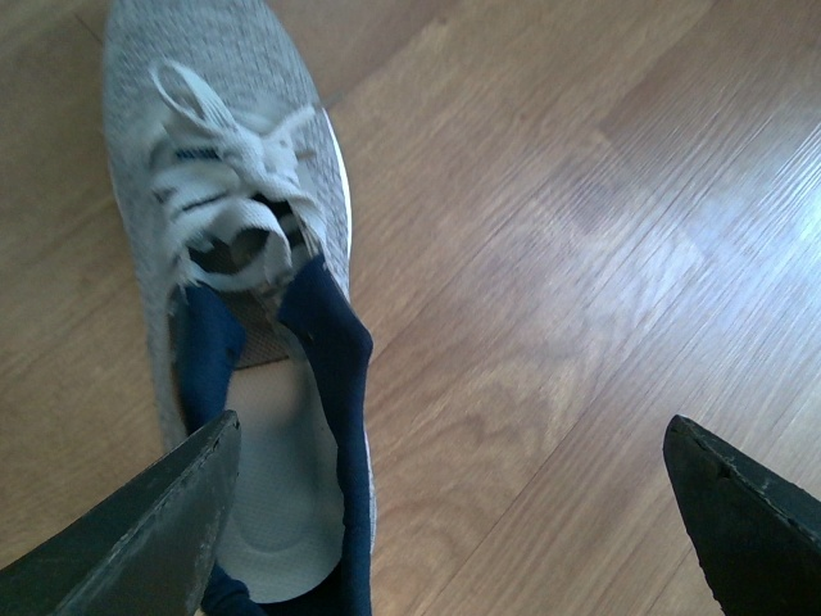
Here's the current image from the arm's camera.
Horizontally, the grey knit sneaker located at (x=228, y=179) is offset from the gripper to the left.
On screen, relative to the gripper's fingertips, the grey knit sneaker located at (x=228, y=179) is higher.
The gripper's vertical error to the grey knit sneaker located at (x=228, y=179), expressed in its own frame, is 3 centimeters up.
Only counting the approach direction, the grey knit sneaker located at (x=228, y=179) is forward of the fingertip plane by 8 centimeters.
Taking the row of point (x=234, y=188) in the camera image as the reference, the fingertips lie below it.
